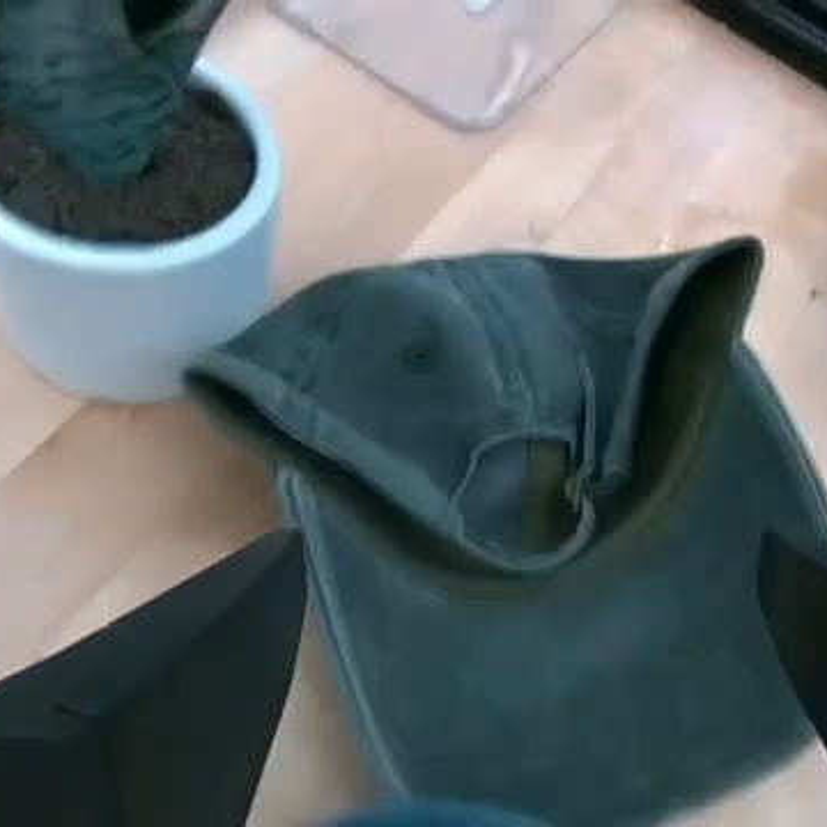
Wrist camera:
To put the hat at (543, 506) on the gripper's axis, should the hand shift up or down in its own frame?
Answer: Down.
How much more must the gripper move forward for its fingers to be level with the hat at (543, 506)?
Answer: 13.5 centimeters.
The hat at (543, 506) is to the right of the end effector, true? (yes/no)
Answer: Yes
